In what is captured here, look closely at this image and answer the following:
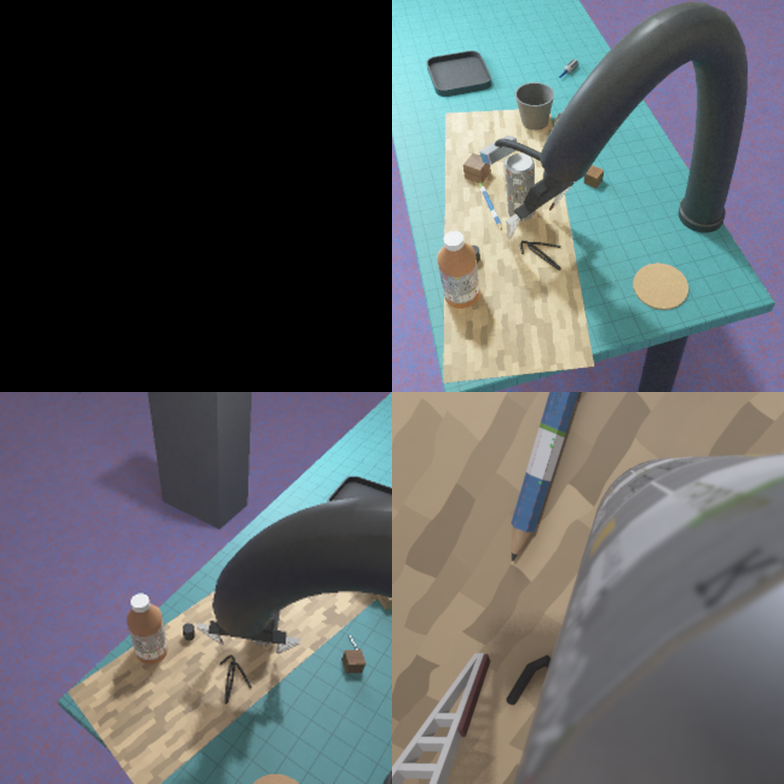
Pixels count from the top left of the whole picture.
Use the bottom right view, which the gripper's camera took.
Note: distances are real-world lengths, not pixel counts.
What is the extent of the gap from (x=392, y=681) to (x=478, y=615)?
2.22 inches

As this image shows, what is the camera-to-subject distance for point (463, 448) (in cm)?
13.4

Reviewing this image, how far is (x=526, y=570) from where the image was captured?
0.488 ft

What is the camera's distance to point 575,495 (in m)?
0.137

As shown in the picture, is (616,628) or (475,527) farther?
(475,527)

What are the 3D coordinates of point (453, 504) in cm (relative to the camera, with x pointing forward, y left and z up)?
(14.2, 5.2, 3.3)

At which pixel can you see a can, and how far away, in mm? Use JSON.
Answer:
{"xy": [716, 628], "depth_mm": 11}

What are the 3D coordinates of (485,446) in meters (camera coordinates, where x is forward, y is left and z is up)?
(0.134, 0.038, 0.052)

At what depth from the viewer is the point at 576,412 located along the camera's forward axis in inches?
5.02

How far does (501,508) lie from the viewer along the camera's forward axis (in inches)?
5.55

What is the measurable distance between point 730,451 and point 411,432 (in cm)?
11.7

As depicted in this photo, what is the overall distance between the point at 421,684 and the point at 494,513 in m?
0.090

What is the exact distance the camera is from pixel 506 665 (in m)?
0.165

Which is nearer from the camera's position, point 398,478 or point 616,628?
point 616,628

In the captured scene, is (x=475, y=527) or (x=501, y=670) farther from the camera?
(x=501, y=670)

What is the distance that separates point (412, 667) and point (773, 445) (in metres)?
0.178

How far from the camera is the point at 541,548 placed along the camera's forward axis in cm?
14.5

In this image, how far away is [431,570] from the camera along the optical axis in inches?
5.96
